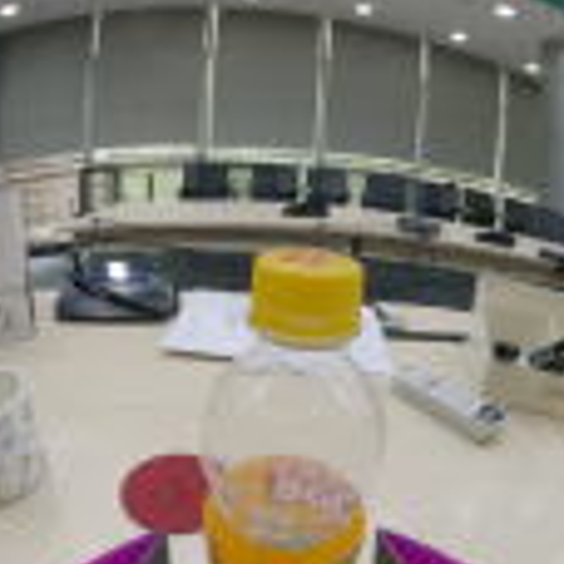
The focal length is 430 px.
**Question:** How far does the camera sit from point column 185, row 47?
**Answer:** 15.1 feet

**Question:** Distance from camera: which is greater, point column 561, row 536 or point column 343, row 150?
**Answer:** Point column 343, row 150

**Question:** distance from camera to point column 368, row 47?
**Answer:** 16.2 feet

